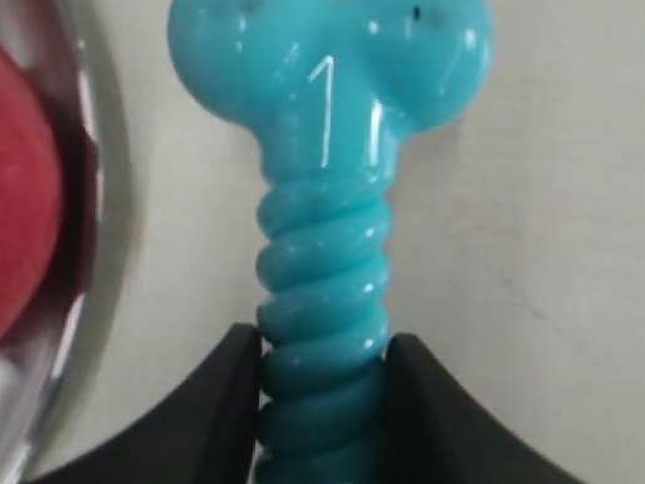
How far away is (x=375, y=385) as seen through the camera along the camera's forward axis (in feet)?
0.351

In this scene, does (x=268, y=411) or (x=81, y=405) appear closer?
(x=268, y=411)

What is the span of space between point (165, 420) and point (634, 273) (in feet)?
0.485

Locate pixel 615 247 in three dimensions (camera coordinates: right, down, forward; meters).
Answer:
(0.083, 0.001, 0.179)

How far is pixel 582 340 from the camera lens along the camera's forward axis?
176mm

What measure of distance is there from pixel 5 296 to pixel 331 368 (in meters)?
0.057

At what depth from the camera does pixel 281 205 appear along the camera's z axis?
0.107 meters

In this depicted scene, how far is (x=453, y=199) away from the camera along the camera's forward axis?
0.173m

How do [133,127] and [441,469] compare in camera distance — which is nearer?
[441,469]

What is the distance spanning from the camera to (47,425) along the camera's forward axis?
0.154 meters

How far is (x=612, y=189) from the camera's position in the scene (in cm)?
18.0

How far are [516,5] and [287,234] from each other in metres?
0.116

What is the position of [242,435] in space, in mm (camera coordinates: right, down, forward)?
(-12, 30, 97)

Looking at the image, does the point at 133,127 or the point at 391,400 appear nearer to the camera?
the point at 391,400

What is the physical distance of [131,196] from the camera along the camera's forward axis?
0.526 ft

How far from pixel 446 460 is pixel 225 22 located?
0.240 feet

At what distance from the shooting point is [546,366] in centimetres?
17.4

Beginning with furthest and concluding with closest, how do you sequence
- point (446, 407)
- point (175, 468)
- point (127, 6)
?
1. point (127, 6)
2. point (446, 407)
3. point (175, 468)

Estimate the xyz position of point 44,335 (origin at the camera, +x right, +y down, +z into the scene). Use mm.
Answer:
(-64, 21, 143)

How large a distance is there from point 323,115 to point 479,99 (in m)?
0.085

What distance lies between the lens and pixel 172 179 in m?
0.162

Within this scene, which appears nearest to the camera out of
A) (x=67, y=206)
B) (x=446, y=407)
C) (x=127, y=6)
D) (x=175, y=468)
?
(x=175, y=468)
